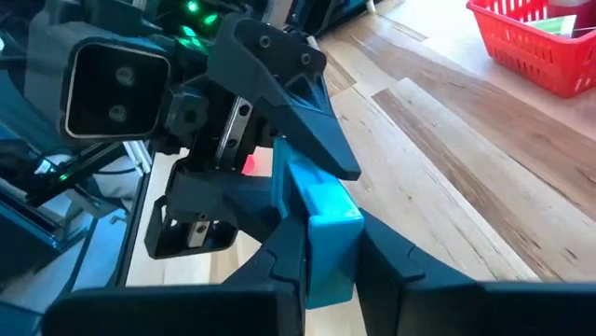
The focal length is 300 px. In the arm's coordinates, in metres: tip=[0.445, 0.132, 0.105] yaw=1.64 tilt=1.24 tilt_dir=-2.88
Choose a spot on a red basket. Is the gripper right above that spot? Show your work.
Red basket: pixel (553, 60)
Spot straight below the gripper: (332, 218)
Gap right in the image ≈ 0.144 m
Gap up in the image ≈ 0.134 m
Image right, in the arm's axes = (cos(yaw), sin(yaw)) = (cos(1.64), sin(1.64)) = (-0.069, 0.998)
Image up, in the arm's axes = (-sin(yaw), cos(yaw)) = (-0.998, -0.069)
Move = gap right × image right + gap up × image up = 0.144 × (-0.069, 0.998) + 0.134 × (-0.998, -0.069) = (-0.144, 0.134) m
New position = tip + move = (0.445, 0.132) + (-0.144, 0.134) = (0.301, 0.266) m
Distance to move = √((-0.144)² + 0.134²) = 0.197 m
Lined up (within 0.02 m)? 0.197 ≥ 0.02, so no
